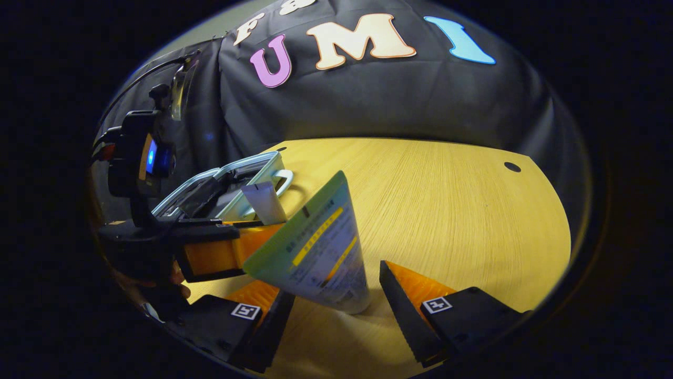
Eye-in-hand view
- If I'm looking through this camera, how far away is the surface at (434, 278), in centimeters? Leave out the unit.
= 14.4
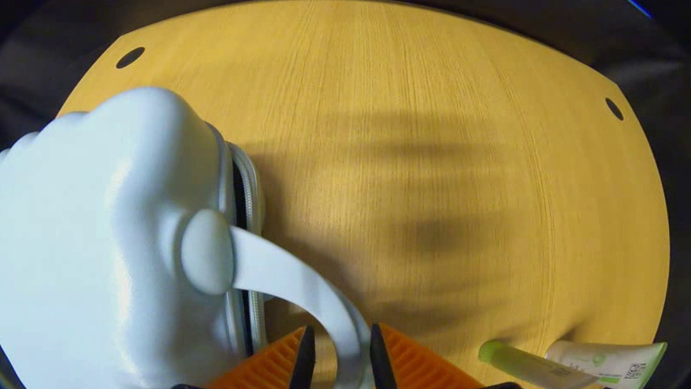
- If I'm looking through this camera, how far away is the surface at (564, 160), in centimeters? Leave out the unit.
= 20.9
